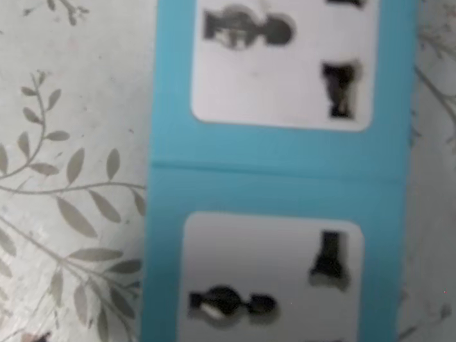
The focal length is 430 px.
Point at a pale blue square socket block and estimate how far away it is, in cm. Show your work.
Location: (221, 167)
Edges: (149, 178), (404, 195)
Apparent size = √((404 - 149)² + (195 - 178)²) = 256 px
Real size ≈ 4.7 cm
Distance from the camera = focal length · real size / apparent size = 430 · 4.7 / 256 = 7.9 cm
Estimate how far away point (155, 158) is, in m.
0.081
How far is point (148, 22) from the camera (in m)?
0.111
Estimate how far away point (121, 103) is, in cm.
11.1
